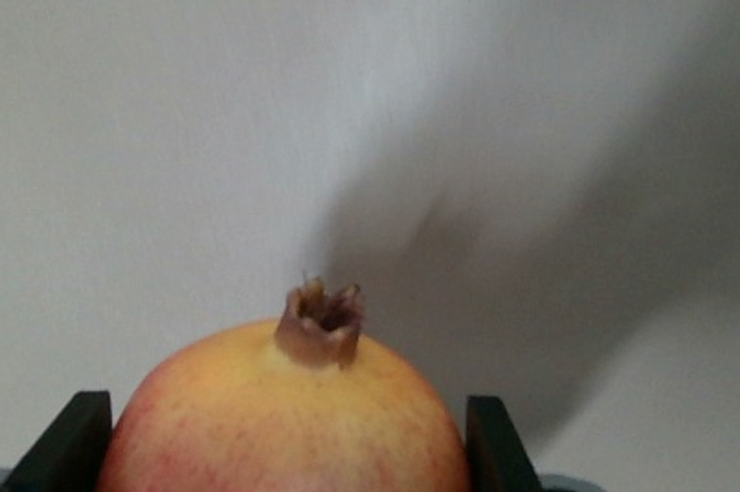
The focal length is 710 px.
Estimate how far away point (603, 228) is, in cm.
18.5
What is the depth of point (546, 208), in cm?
18.9
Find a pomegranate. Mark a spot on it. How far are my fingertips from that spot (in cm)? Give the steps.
Where the fingertips would meet: at (293, 419), depth ≈ 16.4 cm
Pomegranate: at (289, 459), depth ≈ 11.9 cm
Ahead = object depth - fingertip depth = 11.9 - 16.4 = -4.5 cm
Right of the fingertips ≈ 0.2 cm
Down from the fingertips ≈ -0.9 cm
Distance = √(ahead² + right² + down²) = √((-4.5)² + 0.2² + (-0.9)²) = 4.6 cm
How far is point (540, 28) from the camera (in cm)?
18.0
